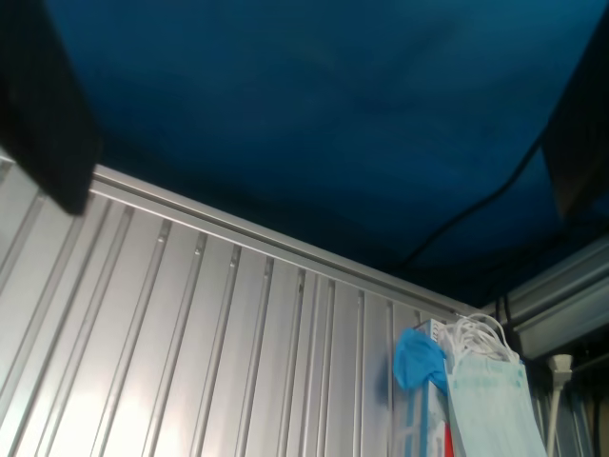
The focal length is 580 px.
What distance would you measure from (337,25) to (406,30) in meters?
0.06

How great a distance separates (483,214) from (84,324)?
470mm

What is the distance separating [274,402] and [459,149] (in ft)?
1.08

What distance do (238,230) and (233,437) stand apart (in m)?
0.22

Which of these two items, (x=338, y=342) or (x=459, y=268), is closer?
(x=338, y=342)

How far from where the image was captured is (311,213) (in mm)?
742

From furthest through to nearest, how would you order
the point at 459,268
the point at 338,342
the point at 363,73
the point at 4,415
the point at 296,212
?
1. the point at 459,268
2. the point at 296,212
3. the point at 338,342
4. the point at 363,73
5. the point at 4,415

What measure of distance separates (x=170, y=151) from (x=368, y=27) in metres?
0.27

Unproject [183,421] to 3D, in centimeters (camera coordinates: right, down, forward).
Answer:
(-10.6, 17.4, 51.0)

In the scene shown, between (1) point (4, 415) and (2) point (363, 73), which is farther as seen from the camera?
(2) point (363, 73)

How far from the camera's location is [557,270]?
676mm

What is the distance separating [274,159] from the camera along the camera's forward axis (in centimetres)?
67.4

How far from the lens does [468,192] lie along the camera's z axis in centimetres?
68.9

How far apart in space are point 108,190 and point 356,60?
280mm

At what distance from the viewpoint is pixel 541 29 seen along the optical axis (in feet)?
1.70

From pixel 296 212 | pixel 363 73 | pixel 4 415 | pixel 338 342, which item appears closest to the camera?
pixel 4 415

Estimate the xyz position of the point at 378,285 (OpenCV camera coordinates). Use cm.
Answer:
(8.9, 7.6, 70.3)

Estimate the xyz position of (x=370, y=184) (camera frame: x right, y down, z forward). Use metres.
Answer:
(0.079, -0.046, 0.694)

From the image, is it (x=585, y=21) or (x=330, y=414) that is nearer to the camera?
(x=585, y=21)

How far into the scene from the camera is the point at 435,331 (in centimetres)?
61.9

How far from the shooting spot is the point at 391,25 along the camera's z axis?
52.7 cm

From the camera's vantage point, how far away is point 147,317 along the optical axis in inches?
21.44

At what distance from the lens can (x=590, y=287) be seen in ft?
2.06
